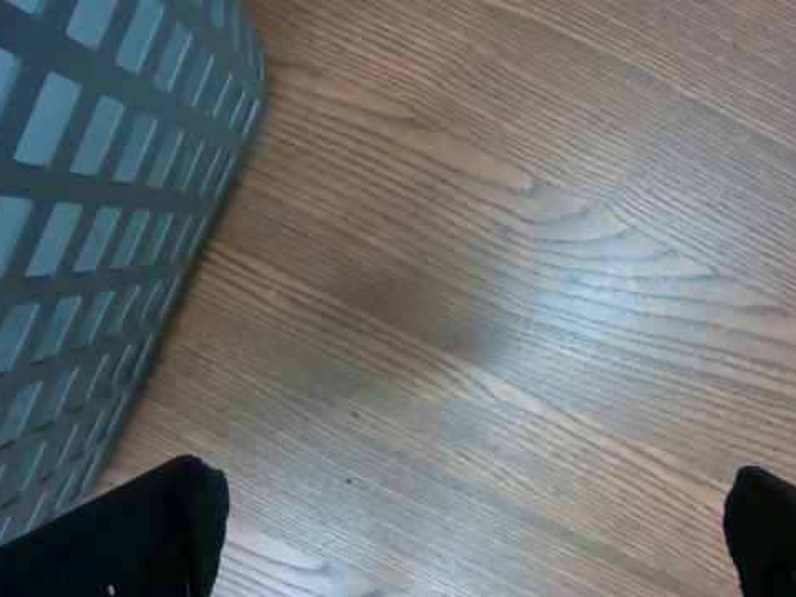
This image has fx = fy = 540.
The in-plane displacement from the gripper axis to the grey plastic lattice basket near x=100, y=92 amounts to 0.115 meters left and 0.057 meters up.
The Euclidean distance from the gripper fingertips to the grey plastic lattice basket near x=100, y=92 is 0.167 meters.
